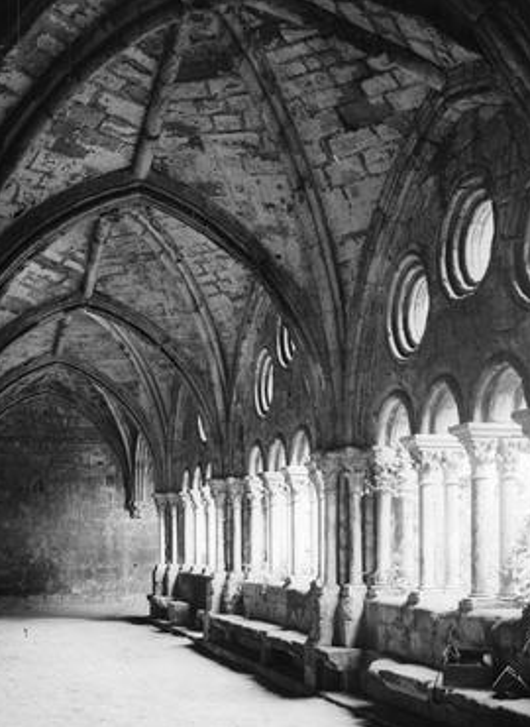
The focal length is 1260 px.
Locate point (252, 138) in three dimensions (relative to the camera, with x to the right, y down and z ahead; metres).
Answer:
(-0.13, -2.28, 12.71)

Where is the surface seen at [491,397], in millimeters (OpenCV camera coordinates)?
(1860, 281, 10309)

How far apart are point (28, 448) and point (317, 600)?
1917 centimetres

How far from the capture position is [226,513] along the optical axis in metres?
19.6

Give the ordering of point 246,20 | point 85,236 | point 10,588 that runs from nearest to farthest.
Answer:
point 246,20, point 85,236, point 10,588

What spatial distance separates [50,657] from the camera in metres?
16.5

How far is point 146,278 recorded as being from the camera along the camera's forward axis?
719 inches

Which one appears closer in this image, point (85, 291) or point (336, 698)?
point (336, 698)

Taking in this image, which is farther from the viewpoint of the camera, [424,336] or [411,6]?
[424,336]

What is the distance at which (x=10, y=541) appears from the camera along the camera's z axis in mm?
31111

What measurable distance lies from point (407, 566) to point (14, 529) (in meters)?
19.9

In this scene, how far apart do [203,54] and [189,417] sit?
1237 centimetres

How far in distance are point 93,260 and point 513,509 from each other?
909cm

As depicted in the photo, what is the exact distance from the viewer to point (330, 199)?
490 inches

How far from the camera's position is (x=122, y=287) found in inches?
735

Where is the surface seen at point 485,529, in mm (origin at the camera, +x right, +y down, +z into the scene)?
(1788, 1342, 10200)

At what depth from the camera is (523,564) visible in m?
11.9

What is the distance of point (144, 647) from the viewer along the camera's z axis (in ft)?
58.8

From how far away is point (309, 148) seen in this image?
12.0m

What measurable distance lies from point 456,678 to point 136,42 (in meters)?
5.73

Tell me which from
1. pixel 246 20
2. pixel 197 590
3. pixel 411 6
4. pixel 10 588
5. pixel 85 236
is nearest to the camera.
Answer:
pixel 411 6

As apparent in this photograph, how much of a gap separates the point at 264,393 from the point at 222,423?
5.21 feet

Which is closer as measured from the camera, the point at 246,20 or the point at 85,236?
the point at 246,20
